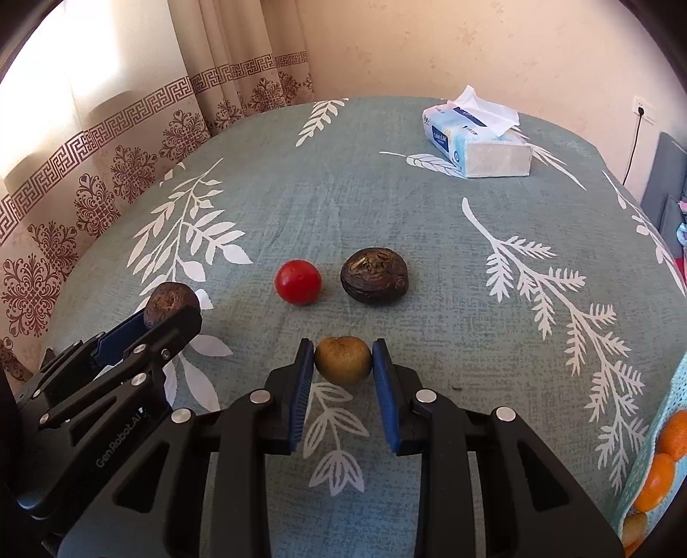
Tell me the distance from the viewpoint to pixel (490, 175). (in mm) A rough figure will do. Approximately 230 millimeters
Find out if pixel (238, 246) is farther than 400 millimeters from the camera No
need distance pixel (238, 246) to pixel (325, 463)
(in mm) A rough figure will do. Approximately 185 millimeters
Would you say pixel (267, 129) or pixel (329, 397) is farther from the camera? Pixel (267, 129)
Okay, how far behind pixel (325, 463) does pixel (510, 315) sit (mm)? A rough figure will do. Approximately 31 millimeters
